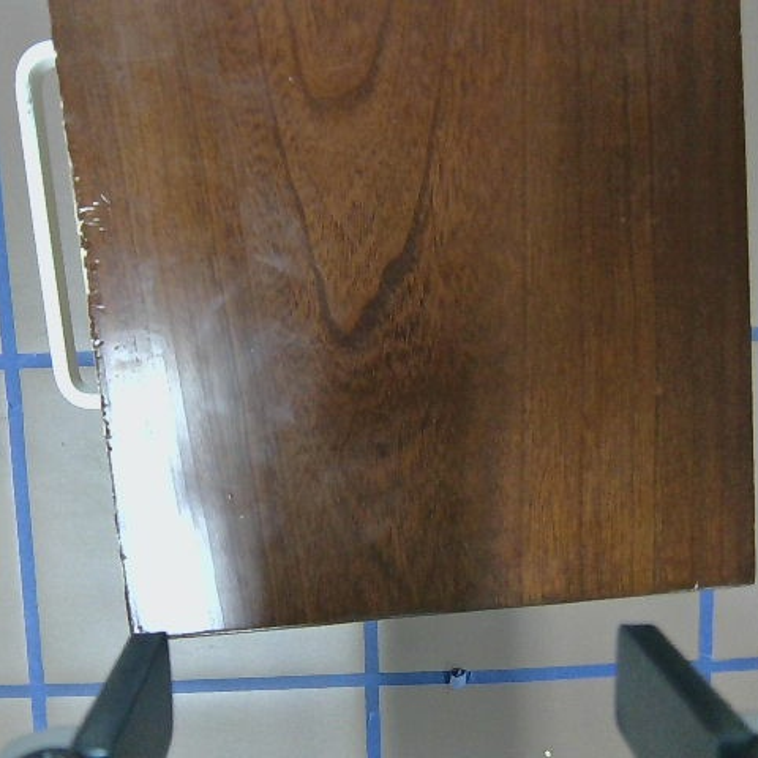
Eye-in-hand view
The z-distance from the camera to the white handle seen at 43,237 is 33.9 centimeters.
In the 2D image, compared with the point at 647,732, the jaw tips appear higher.
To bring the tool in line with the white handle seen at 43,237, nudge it left.
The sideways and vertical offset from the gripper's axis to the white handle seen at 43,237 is 14.7 centimeters left and 10.3 centimeters up.
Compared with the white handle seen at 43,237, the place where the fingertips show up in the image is lower.
